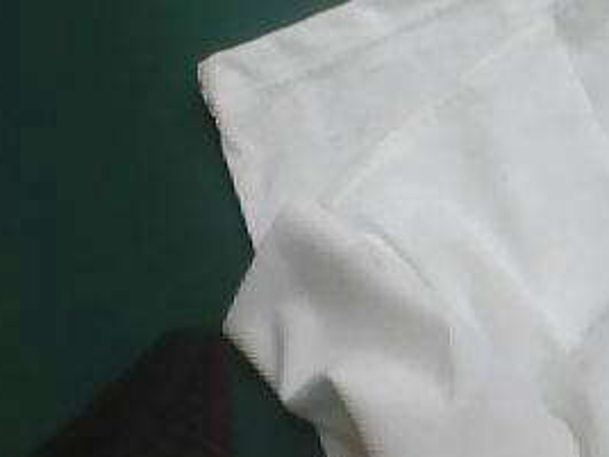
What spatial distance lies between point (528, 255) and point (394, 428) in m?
0.083

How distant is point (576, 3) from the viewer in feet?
1.388

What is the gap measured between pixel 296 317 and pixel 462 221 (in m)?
0.068

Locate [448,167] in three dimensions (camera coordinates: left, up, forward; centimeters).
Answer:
(-5.2, 2.2, 40.6)

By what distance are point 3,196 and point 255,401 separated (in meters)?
0.122

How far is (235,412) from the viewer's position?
15.16 inches

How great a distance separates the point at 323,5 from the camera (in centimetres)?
43.8

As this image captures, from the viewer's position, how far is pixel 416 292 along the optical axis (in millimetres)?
367

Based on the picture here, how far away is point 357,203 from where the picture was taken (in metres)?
0.403

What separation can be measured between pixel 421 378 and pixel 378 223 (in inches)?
2.57

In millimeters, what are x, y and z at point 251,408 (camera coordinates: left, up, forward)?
(17, -59, 385)

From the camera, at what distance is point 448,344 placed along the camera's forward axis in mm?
357

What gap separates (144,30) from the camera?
0.444 metres

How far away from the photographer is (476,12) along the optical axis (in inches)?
16.84

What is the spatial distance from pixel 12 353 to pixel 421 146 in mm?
156

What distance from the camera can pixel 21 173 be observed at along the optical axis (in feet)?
1.404

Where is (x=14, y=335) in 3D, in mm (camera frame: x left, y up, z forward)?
(97, -35, 405)

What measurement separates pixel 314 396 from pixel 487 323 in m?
0.062
